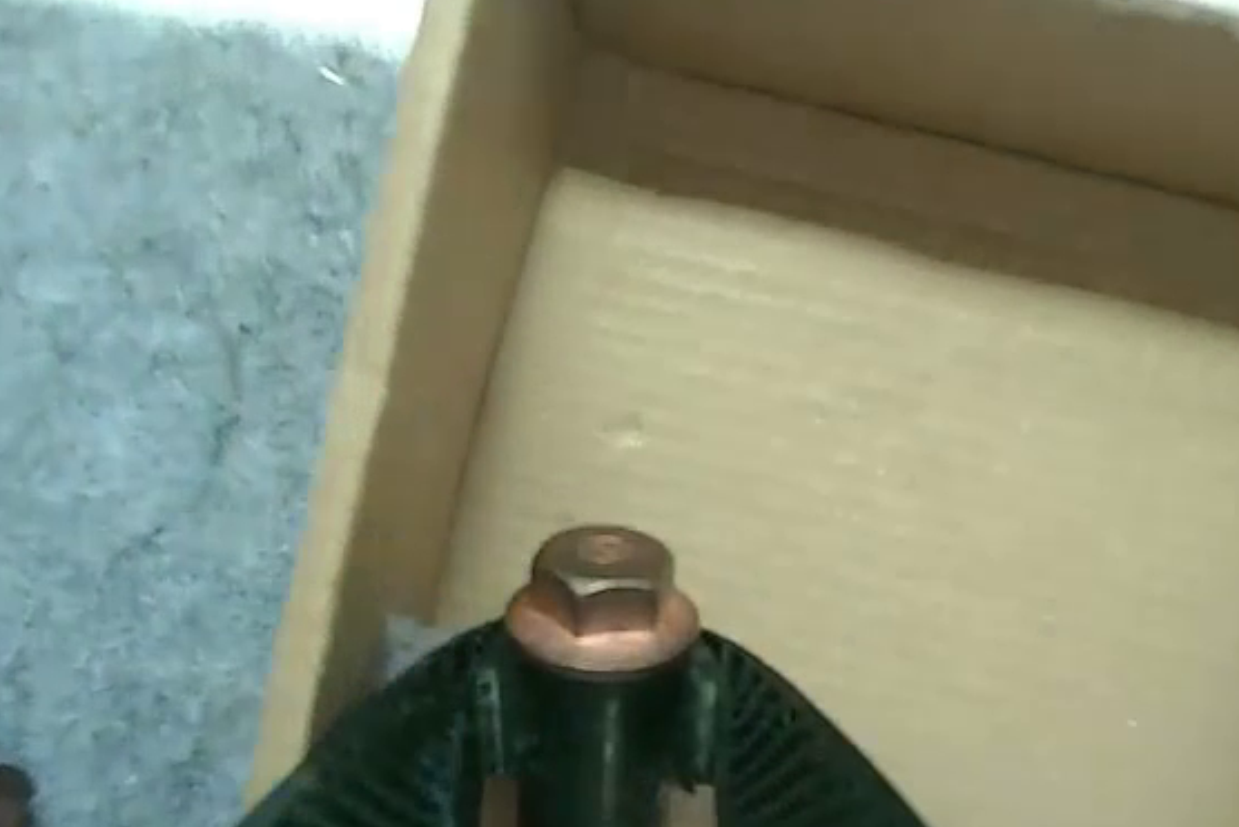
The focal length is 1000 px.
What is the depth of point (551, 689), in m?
0.108
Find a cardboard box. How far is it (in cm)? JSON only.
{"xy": [888, 268], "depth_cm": 13.8}
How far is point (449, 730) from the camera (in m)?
0.101
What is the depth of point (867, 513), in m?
0.140
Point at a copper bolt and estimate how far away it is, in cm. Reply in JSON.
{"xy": [600, 605], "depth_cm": 10.7}
